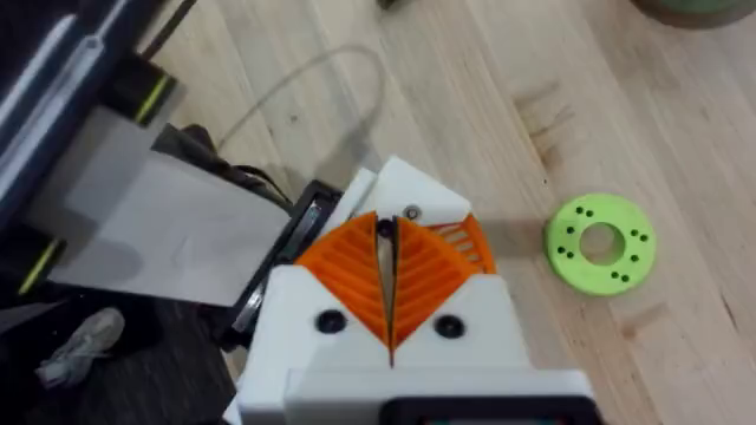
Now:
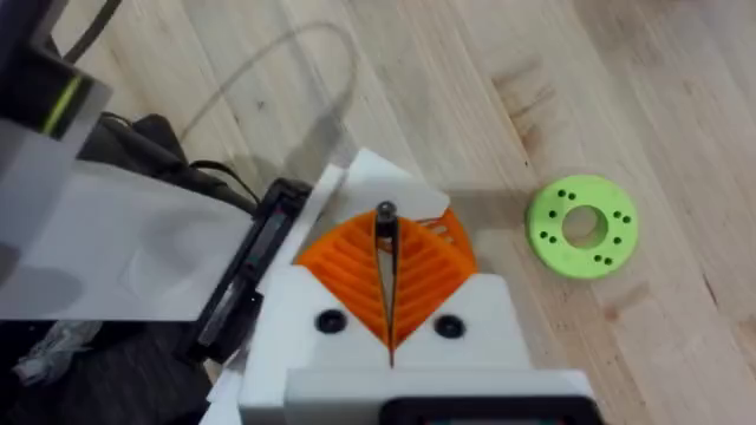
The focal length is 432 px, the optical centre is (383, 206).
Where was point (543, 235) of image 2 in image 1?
[561, 250]
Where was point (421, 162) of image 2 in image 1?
[443, 177]
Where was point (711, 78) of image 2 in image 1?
[728, 104]
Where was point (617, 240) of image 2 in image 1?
[634, 258]
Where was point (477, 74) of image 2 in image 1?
[500, 96]
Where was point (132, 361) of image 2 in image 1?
[149, 370]
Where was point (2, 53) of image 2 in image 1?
[114, 53]
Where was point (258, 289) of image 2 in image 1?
hidden
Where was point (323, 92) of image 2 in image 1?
[352, 109]
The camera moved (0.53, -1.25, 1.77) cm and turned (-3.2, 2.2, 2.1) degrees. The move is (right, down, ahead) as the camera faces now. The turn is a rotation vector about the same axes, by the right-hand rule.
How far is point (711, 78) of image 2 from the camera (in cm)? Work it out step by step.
In image 1: (728, 104)
Lens distortion: small
With the camera's turn undone = (728, 104) rotated by (3.2, -2.2, -2.1) degrees = (702, 69)
Disparity in x = 702 − 711 = -9 px, too small to triangulate
Depth by eye ≈ 37.4 cm
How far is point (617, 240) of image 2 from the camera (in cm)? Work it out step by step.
In image 1: (634, 258)
Lens distortion: small
With the camera's turn undone = (634, 258) rotated by (3.2, -2.2, -2.1) degrees = (612, 224)
Disparity in y = 224 − 240 = -16 px
Pixels from centre = 224 − 206 = 18 px
Depth = (focal length × move down − pixels from centre × move ahead) ÷ disparity = (432 × (-1.25) − 18 × 1.77) ÷ (-16) = (-540 − 31.86) ÷ (-16) = -571.86 ÷ (-16) = 35.7 cm
